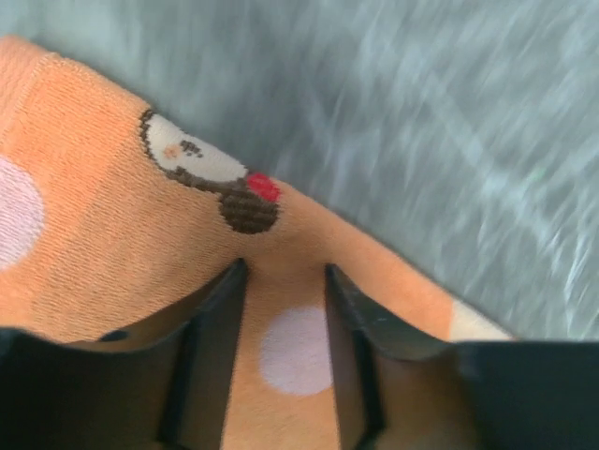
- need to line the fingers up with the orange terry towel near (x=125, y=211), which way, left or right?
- left
